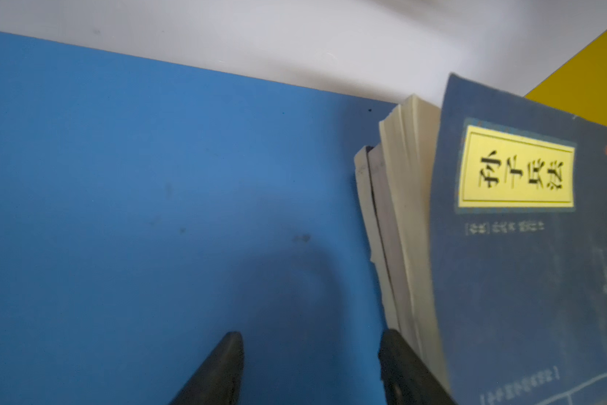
Measured from the camera, what are the coordinates of the label along x right, y down, z forward? Please use cm.
Answer:
(9.2, -1.4, 10.9)
Give the book's location relative to the fingertip point as (x, y, z) in cm; axes follow the camera with x right, y down, z forward.
Answer:
(8.2, -5.0, 1.1)
